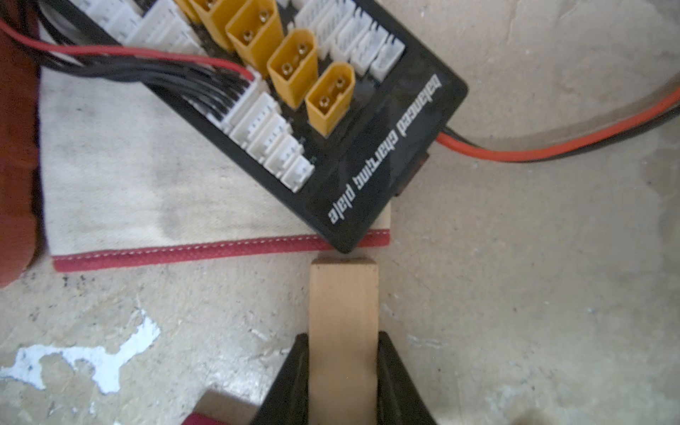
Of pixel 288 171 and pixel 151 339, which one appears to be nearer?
pixel 288 171

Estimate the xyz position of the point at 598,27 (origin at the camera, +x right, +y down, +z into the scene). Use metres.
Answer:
(0.114, -0.076, 0.106)

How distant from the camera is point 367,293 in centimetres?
8.5

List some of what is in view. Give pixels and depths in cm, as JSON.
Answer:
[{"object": "white red-hemmed glove", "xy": [128, 165], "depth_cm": 9.1}, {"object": "plain tan wooden bar", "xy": [344, 294], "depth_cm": 8.5}, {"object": "black board", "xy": [367, 165], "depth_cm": 7.7}]

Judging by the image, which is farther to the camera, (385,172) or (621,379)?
(621,379)

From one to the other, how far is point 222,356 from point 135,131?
0.297 feet

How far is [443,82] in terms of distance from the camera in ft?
0.257

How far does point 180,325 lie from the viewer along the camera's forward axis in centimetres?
10.0

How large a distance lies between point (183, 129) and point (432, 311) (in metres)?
0.121

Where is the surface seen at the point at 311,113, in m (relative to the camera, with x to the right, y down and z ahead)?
(-0.008, -0.027, 0.071)

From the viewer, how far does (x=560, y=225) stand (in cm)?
10.1

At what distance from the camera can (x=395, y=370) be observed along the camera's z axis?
0.073 metres

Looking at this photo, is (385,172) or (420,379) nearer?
(385,172)

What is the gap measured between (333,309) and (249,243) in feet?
0.131

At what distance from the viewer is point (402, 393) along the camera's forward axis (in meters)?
0.065

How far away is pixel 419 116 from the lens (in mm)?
78

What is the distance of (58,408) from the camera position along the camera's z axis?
99 mm

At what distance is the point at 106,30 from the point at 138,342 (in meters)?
0.108
